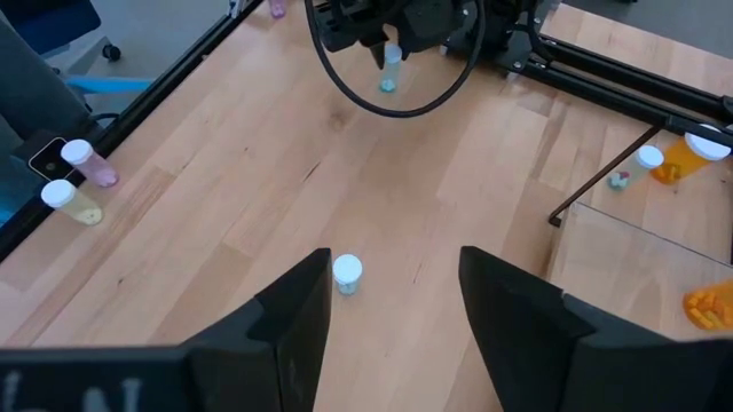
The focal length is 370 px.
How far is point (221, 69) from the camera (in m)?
0.525
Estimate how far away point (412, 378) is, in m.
0.353
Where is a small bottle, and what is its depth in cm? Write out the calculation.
Location: (80, 155)
Edge pixels: (68, 143), (112, 185)
Span in the image = √((112 − 68)² + (185 − 143)²) = 61 px
Actual span ≈ 6.3 cm
Depth = focal length × actual span / span in the image = 370 × 6.3 / 61 = 38.2 cm
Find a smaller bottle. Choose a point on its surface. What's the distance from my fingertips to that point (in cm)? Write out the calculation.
Where the fingertips would meet: at (401, 264), depth ≈ 10.9 cm
Smaller bottle: at (647, 159), depth ≈ 40.6 cm
Ahead = object depth − fingertip depth = 40.6 − 10.9 = 29.7 cm
Right of the fingertips ≈ 30.4 cm
Down from the fingertips ≈ -6.5 cm
Straight-line distance = √(ahead² + right² + down²) = √(29.7² + 30.4² + (-6.5)²) = 43.0 cm
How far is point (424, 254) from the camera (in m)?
0.411
